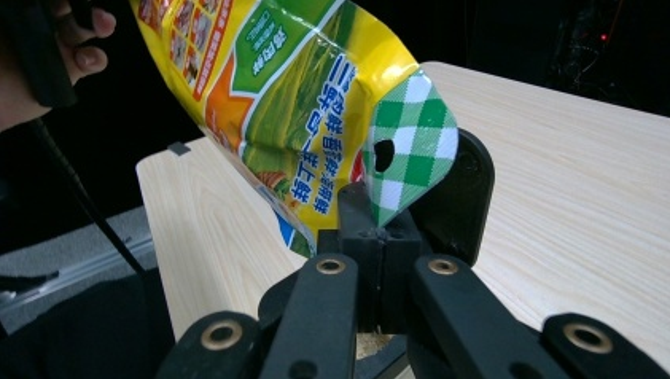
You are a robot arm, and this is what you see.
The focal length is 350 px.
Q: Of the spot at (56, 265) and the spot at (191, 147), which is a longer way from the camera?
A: spot at (56, 265)
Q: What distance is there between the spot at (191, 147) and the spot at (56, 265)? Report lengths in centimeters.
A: 112
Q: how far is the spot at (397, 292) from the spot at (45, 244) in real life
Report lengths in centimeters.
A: 171
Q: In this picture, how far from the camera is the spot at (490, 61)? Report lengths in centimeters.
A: 149
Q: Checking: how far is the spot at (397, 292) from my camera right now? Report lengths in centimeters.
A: 8
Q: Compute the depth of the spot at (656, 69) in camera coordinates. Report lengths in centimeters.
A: 135
